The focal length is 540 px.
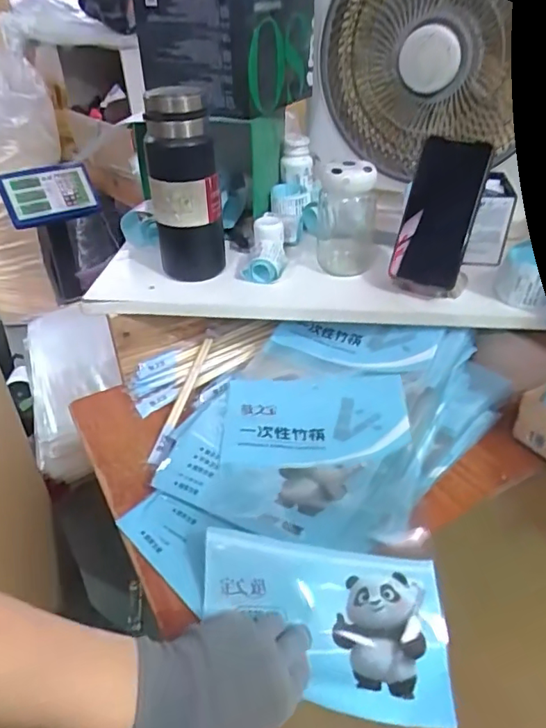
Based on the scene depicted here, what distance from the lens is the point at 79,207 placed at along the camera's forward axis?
1.467 metres

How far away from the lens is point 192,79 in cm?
68.4

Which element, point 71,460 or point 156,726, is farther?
point 71,460

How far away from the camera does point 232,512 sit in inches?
19.70

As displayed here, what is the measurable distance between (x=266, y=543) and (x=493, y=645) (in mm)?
289

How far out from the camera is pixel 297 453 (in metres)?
0.551

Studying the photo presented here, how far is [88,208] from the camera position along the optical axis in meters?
1.545

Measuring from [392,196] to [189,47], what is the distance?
1.158 ft

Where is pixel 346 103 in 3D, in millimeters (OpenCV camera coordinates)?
(111, -390, 800)

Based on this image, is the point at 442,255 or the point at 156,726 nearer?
the point at 156,726

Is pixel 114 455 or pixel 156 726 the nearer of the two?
pixel 156 726

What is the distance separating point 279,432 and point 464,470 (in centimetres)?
20.5

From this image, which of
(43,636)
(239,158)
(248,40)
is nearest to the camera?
(43,636)

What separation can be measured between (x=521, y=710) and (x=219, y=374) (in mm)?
486

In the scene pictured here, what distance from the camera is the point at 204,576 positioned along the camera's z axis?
1.521 feet

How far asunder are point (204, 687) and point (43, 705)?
0.306ft

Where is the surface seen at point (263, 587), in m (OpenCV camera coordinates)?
(-0.008, 0.189, 0.453)

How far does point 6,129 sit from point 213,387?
4.097 feet

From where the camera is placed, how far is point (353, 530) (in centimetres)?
48.3

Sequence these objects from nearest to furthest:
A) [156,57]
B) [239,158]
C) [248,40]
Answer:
[248,40] < [156,57] < [239,158]

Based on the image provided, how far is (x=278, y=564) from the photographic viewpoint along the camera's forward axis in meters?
0.456

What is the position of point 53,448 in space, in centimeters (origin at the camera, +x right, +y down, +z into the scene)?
(-36.0, 13.9, 87.9)

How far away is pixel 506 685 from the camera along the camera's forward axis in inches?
21.61
